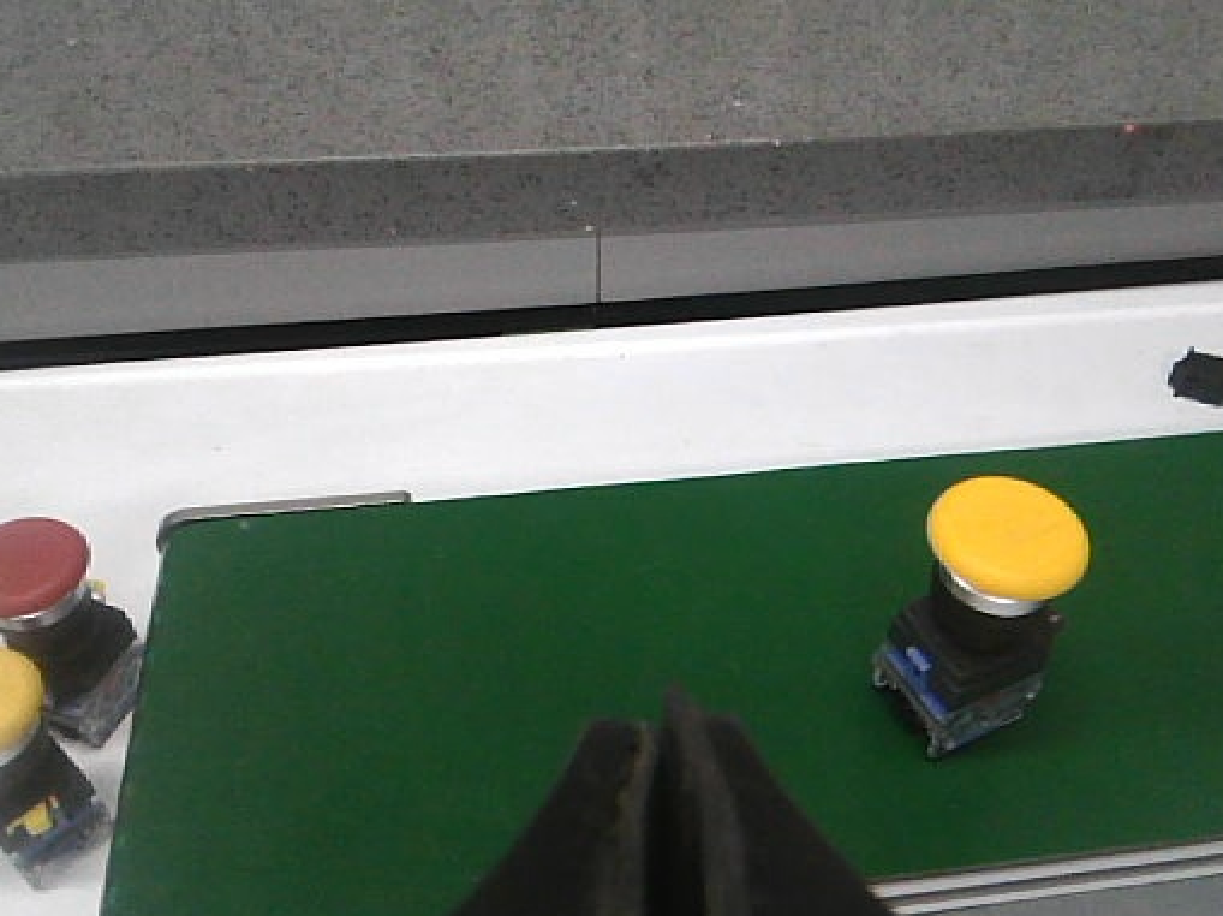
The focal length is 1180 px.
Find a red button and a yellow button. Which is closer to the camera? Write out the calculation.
Red button: pixel (20, 566), depth ≈ 35.7 cm
Yellow button: pixel (1003, 530), depth ≈ 28.7 cm
Compare the depths: 28.7 < 35.7
Closer to the camera: yellow button
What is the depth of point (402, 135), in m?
0.490
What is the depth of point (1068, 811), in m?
0.317
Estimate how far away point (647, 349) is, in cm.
55.1
